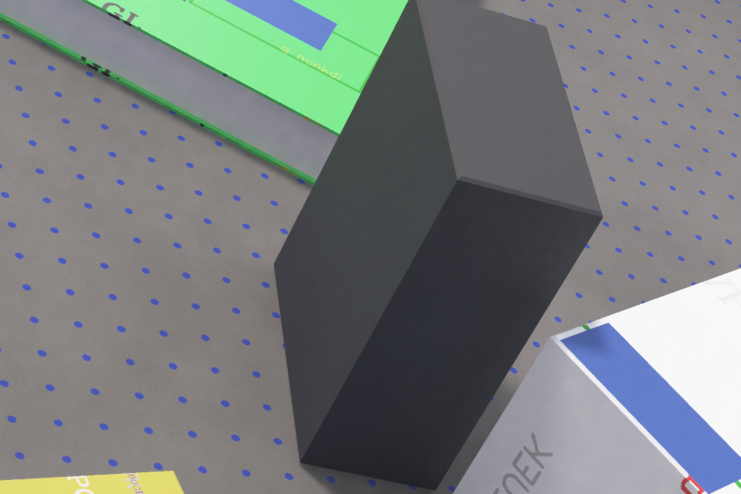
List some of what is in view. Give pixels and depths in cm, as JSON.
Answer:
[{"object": "box", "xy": [431, 242], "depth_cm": 54.6}]

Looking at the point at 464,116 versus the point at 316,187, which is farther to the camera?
the point at 316,187

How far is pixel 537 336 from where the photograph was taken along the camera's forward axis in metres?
0.673

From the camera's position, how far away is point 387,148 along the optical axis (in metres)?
0.583

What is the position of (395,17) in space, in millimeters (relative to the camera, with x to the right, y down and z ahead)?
(8, -72, 734)

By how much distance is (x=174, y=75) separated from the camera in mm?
679

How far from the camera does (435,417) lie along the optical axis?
0.586 m

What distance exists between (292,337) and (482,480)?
7.0 centimetres

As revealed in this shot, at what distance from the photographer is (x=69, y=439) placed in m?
0.565

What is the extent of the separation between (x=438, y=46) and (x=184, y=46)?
4.84 inches

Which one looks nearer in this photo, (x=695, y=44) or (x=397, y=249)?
(x=397, y=249)

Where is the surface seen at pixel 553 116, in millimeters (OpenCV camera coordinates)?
(45, -32, 571)

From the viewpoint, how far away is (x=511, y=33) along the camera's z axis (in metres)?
0.593

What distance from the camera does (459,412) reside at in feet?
1.921

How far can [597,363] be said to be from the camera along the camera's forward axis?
1.822 feet

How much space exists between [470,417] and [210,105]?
0.478 feet

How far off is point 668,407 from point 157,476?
0.474ft

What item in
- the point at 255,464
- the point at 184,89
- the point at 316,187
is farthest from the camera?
the point at 184,89
